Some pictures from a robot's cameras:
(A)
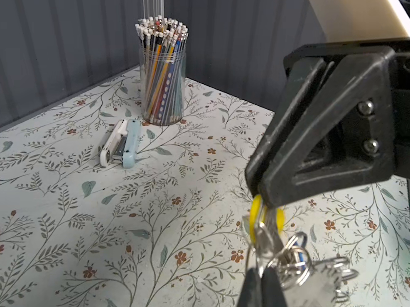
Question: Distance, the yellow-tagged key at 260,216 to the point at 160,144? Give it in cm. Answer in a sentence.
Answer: The 3D distance between the yellow-tagged key at 260,216 and the point at 160,144 comes to 43.9 cm.

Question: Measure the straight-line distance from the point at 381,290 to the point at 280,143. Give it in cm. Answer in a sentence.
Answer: The distance separating the point at 381,290 and the point at 280,143 is roughly 36.4 cm.

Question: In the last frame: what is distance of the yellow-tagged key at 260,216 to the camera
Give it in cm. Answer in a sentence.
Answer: The depth of the yellow-tagged key at 260,216 is 13.4 cm.

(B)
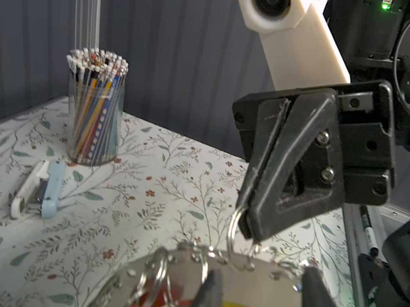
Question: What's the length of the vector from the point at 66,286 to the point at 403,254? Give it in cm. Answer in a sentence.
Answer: The distance separating the point at 66,286 and the point at 403,254 is roughly 43.8 cm.

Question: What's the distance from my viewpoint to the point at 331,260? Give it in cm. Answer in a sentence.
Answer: Along the camera's viewing axis, the point at 331,260 is 49.0 cm out.

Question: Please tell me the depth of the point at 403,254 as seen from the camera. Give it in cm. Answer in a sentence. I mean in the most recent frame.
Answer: Seen from the camera, the point at 403,254 lies at a depth of 35.4 cm.

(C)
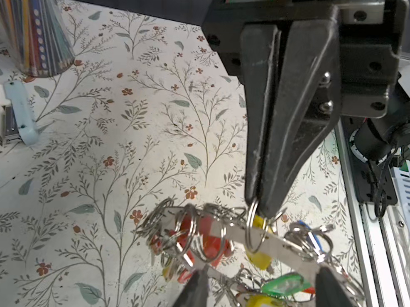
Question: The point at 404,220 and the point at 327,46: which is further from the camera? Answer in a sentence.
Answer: When the point at 404,220 and the point at 327,46 are compared by camera distance, the farther is the point at 404,220.

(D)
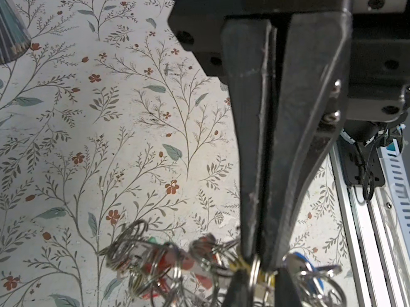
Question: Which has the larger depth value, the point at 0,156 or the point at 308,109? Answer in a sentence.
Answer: Of the point at 0,156 and the point at 308,109, the one sitting further away is the point at 0,156.

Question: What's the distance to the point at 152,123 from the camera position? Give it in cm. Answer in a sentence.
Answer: By my estimate, the point at 152,123 is 44.3 cm from the camera.

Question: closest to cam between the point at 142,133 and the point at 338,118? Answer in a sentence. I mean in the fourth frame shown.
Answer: Comparing the point at 142,133 with the point at 338,118, the nearer to the camera is the point at 338,118.

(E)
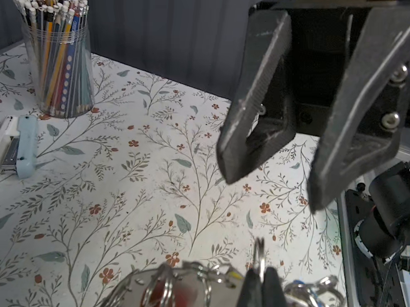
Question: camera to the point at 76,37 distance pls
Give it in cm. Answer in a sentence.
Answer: The point at 76,37 sits 45.3 cm from the camera.

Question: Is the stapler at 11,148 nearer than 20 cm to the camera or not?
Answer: no

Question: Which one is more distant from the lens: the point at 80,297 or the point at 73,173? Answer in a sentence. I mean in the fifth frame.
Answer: As for the point at 80,297 and the point at 73,173, the farther away is the point at 73,173.

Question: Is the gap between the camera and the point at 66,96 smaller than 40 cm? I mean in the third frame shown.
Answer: no

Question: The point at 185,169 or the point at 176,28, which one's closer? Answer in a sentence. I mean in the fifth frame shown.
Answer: Between the point at 185,169 and the point at 176,28, the nearer to the camera turns out to be the point at 185,169.

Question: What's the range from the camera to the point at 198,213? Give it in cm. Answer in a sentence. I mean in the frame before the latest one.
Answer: The distance between the lens and the point at 198,213 is 39.0 cm.

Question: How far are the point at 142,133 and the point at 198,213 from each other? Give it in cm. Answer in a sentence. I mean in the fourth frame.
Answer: The segment joining the point at 142,133 and the point at 198,213 has a length of 13.8 cm.

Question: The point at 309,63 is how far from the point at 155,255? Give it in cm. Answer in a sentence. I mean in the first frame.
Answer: The actual distance between the point at 155,255 and the point at 309,63 is close to 32.8 cm.

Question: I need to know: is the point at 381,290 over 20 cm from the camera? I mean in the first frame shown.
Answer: yes

